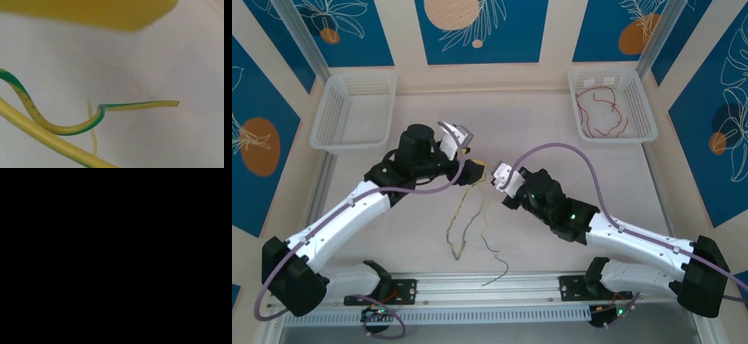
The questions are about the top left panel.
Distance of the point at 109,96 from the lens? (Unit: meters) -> 0.393 m
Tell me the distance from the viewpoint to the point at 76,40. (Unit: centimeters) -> 43.6 cm
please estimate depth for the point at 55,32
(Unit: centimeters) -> 43.1 cm
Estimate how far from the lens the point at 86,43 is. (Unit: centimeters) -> 43.8 cm
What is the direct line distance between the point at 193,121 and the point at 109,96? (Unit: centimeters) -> 11.9 cm
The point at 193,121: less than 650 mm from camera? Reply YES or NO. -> YES
